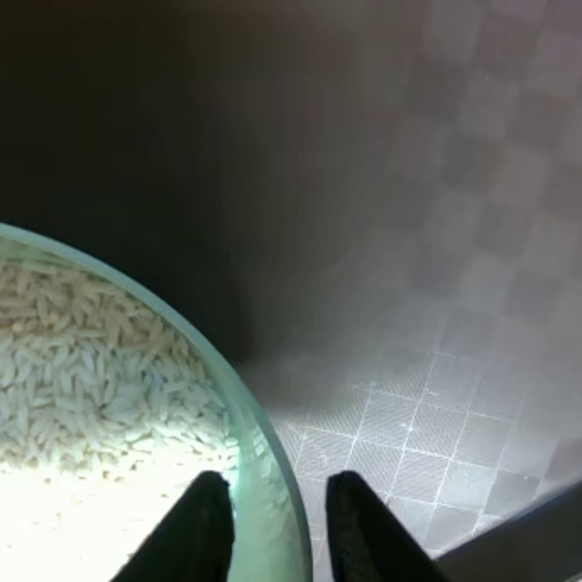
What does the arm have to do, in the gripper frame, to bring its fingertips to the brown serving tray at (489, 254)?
4.8 centimetres right; 2.9 centimetres up; 4.3 centimetres forward

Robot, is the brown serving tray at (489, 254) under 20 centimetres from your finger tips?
yes

